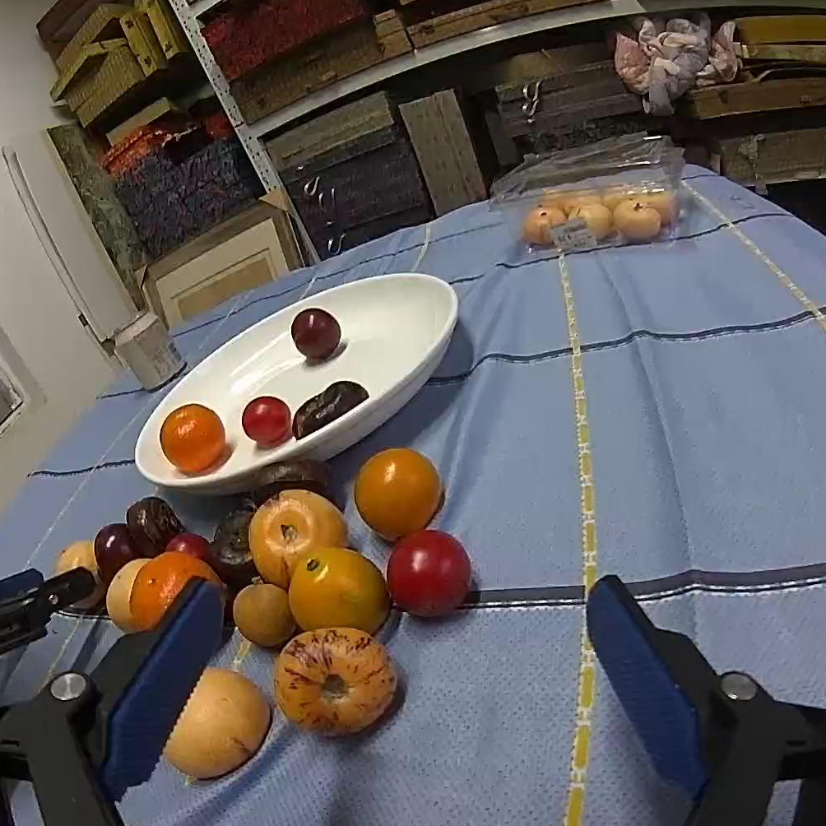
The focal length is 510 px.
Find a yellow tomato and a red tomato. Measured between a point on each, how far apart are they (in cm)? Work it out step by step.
Yellow tomato: pixel (339, 590), depth ≈ 17.4 cm
Red tomato: pixel (428, 571), depth ≈ 17.3 cm
Gap across the image ≈ 3.2 cm
Depth gap = 17.4 - 17.3 = 0.1 cm
Distance = √(gap across the image² + depth gap²) = √(3.2² + 0.1²) = 3.2 cm
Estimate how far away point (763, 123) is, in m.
0.83
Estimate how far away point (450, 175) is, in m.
1.26
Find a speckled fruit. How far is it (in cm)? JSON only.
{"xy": [335, 678], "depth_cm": 14.8}
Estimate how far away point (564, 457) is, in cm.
22.4
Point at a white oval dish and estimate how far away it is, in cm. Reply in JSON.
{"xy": [411, 318], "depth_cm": 37.8}
